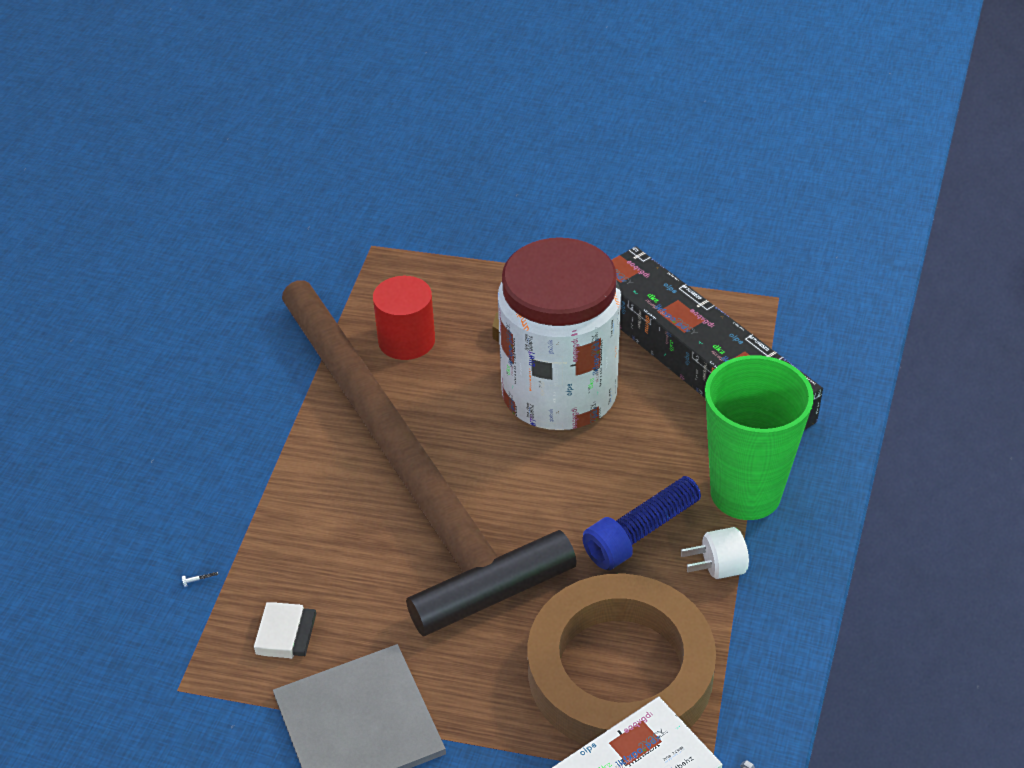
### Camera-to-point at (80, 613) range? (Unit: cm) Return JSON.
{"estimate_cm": 97.9}

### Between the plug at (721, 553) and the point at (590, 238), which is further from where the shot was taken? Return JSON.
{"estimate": "point at (590, 238)"}

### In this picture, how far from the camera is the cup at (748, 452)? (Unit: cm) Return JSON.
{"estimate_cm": 96.2}

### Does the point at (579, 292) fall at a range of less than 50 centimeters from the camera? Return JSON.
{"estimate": false}

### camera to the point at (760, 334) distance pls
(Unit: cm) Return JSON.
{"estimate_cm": 114.7}

